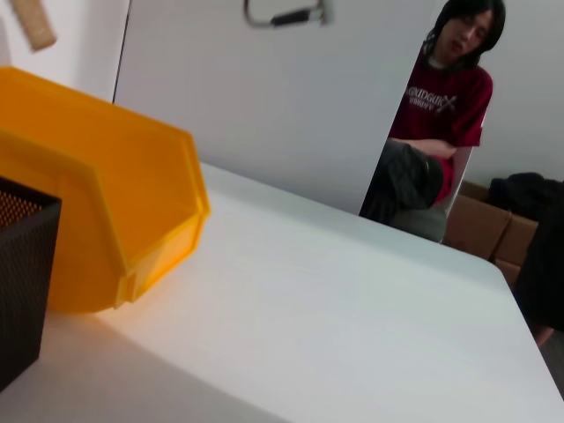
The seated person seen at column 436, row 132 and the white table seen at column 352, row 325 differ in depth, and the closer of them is the white table.
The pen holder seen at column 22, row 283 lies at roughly 0.288 m from the camera.
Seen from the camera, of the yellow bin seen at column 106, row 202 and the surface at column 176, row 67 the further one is the surface at column 176, row 67.
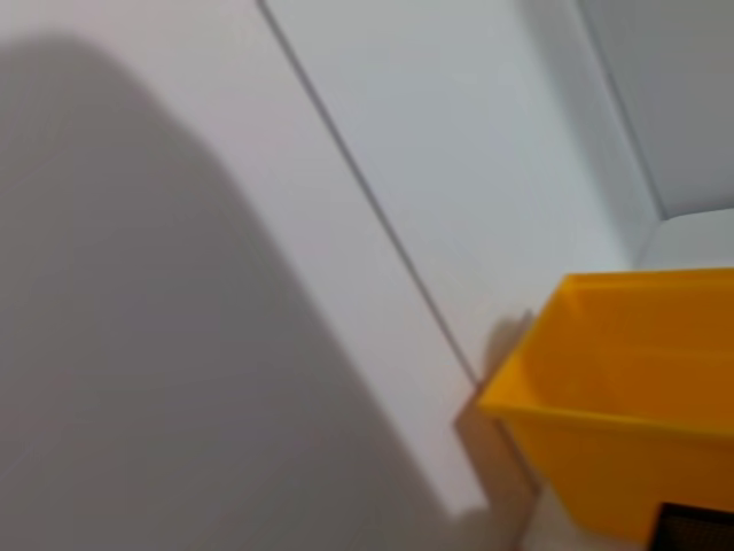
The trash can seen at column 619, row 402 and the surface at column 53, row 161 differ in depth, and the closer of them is the surface at column 53, row 161.
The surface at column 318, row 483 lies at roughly 0.362 m from the camera.
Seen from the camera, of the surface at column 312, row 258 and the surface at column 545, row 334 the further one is the surface at column 545, row 334.
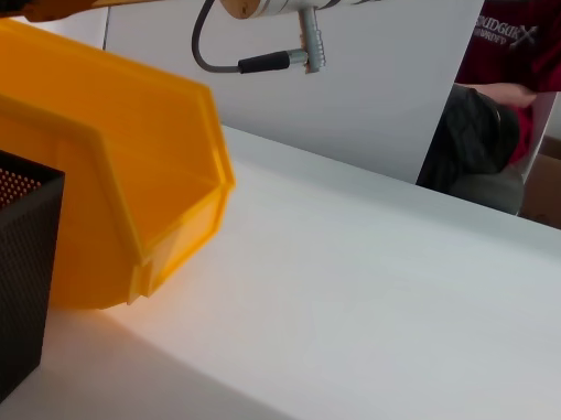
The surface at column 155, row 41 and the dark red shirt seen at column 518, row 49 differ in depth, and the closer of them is the surface at column 155, row 41.
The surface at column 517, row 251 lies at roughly 0.653 m from the camera.
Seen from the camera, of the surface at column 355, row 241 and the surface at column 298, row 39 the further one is the surface at column 298, row 39.
